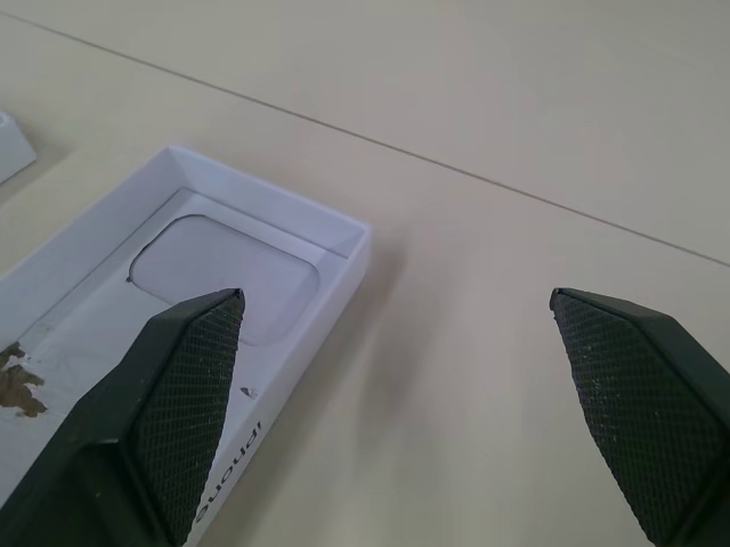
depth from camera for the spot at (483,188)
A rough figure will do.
25 centimetres
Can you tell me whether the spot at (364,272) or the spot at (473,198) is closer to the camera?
the spot at (364,272)
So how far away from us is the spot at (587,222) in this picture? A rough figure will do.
23 centimetres
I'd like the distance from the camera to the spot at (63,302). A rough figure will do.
20 centimetres
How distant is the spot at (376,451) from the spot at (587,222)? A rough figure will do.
16 centimetres
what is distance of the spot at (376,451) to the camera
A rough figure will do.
17 centimetres
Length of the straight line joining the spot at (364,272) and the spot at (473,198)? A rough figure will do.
8 centimetres
